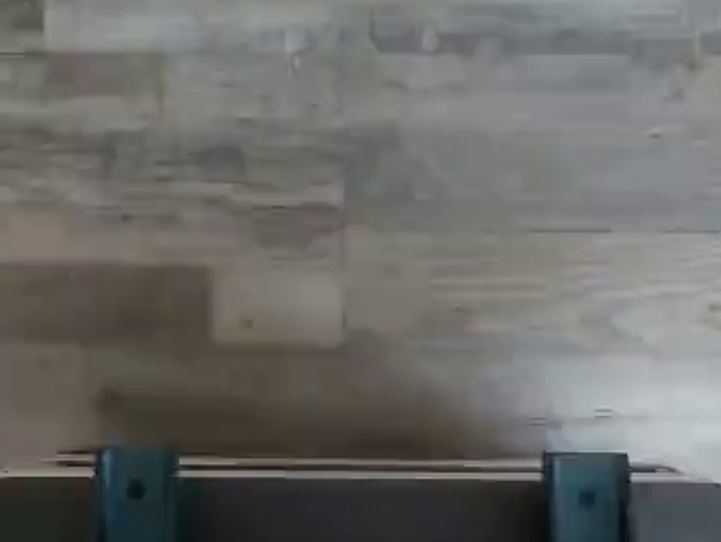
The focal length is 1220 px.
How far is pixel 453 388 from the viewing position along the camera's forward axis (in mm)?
994

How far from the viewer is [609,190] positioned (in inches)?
39.57

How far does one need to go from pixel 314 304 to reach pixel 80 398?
205 mm

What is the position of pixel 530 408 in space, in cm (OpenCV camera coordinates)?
(13.6, 11.0, 99.7)

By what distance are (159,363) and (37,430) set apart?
0.373 ft

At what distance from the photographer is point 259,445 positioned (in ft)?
3.238

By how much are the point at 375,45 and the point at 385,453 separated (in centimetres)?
32.9

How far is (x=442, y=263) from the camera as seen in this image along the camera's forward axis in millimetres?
996

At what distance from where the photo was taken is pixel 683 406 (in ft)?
3.291

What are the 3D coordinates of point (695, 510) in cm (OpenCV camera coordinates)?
(17.1, 12.3, 64.6)

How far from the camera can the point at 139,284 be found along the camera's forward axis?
0.986 m

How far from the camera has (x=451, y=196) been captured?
99.8 centimetres

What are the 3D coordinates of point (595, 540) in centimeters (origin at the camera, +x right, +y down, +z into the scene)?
(11.7, 13.5, 62.5)

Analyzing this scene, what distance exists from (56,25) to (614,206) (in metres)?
0.474

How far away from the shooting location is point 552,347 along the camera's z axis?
99.9 centimetres

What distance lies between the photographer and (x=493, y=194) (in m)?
1.000

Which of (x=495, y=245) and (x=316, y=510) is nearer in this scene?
(x=316, y=510)

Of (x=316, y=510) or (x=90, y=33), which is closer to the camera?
(x=316, y=510)

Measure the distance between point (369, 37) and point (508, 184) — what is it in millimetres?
163

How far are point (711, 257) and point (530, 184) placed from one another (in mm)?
155
